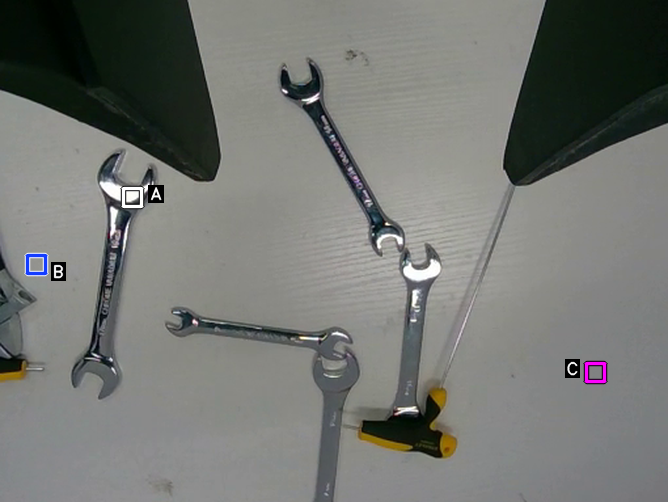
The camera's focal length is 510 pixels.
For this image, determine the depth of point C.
398 mm.
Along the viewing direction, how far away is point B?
362 mm.
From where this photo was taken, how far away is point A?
351 mm.
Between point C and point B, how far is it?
425 mm.
